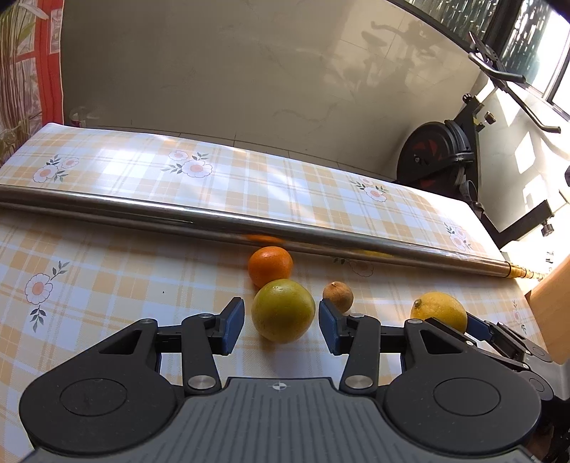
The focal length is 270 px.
### Point to the checked counter, then give the depth in inches.
(106, 256), 8.2 inches

